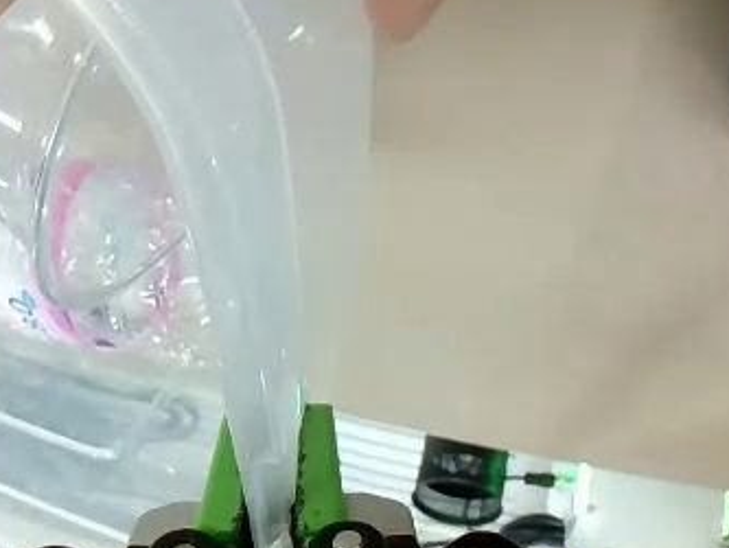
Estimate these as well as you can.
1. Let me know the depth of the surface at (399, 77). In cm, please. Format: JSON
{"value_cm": 32.0}
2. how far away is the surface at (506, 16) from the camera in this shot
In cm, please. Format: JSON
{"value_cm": 29.0}
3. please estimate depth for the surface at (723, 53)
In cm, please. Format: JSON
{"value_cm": 28.0}
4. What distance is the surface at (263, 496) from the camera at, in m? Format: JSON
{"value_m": 0.128}
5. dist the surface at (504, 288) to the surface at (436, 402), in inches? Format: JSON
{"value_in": 4.3}
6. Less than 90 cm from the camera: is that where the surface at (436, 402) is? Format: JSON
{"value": true}
